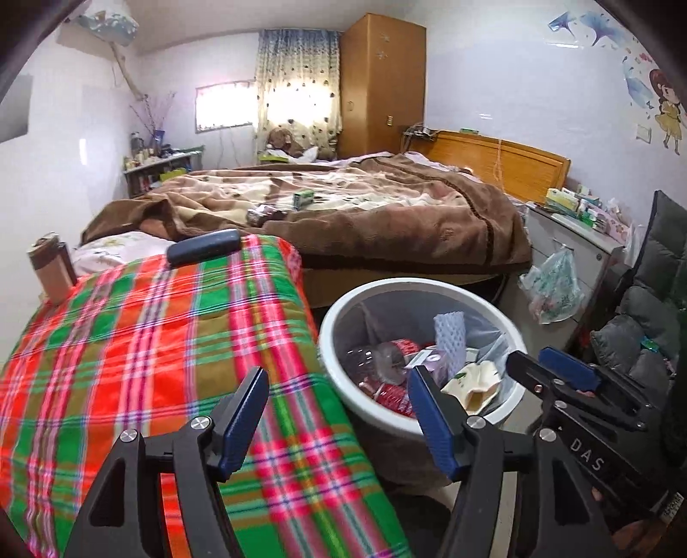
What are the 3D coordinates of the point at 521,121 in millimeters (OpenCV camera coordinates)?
(1034, -1024, 968)

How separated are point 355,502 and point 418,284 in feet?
0.960

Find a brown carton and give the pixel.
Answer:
[50, 271]

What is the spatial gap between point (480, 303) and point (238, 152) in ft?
9.005

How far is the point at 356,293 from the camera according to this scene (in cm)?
33.5

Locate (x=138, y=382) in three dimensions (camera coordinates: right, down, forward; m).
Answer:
(-0.207, 0.083, 0.204)

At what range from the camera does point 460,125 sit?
4.776ft

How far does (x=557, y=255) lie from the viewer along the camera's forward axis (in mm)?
672

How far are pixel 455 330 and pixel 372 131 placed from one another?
205.4 centimetres

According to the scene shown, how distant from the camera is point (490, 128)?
120.6 cm

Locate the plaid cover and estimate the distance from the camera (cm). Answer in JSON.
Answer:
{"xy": [129, 344], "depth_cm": 24.3}

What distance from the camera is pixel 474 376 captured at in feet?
0.933

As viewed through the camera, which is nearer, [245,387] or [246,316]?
[245,387]

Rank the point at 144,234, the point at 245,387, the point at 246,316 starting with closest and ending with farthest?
the point at 245,387, the point at 246,316, the point at 144,234

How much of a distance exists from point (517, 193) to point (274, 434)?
1.500m

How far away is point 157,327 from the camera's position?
10.68 inches

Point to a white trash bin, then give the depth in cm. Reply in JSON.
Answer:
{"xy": [342, 304], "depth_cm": 31.7}

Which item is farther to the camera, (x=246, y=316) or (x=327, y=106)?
(x=327, y=106)

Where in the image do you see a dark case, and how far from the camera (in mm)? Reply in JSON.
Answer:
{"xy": [204, 247], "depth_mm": 414}

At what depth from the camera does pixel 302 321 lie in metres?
0.302

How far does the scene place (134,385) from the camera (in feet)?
0.656
